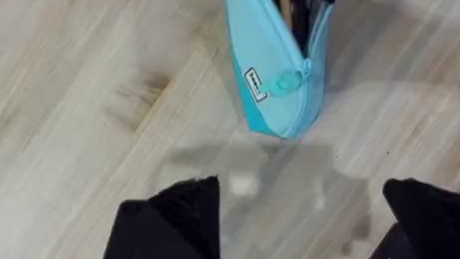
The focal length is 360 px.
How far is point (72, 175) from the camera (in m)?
0.409
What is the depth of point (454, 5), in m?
0.395
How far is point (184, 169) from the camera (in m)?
0.404
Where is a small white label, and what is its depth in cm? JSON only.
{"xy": [253, 79], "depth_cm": 35.7}
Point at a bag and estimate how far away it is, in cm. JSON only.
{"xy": [279, 71], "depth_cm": 32.8}
